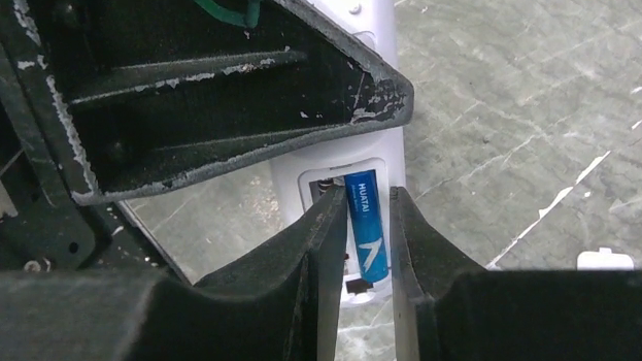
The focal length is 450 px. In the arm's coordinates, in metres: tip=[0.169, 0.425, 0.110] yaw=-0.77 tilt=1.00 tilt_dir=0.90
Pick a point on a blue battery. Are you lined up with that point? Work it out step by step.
Blue battery: pixel (361, 186)
Going straight down, the gripper lands at: (365, 193)
Offset right in the image ≈ 0.001 m
Offset up in the image ≈ 0.002 m
Image right, in the arm's axes = (cos(yaw), sin(yaw)) = (cos(-0.77), sin(-0.77)) = (0.718, -0.696)
Image up, in the arm's axes = (-sin(yaw), cos(yaw)) = (0.696, 0.718)
Move = offset right × image right + offset up × image up = 0.001 × (0.718, -0.696) + 0.002 × (0.696, 0.718) = (0.002, 0.001) m
Target = tip + move = (0.169, 0.425) + (0.002, 0.001) = (0.171, 0.426) m
Length of the move = √(0.002² + 0.001²) = 0.002 m
Lined up (within 0.02 m)? 0.002 < 0.02, so yes
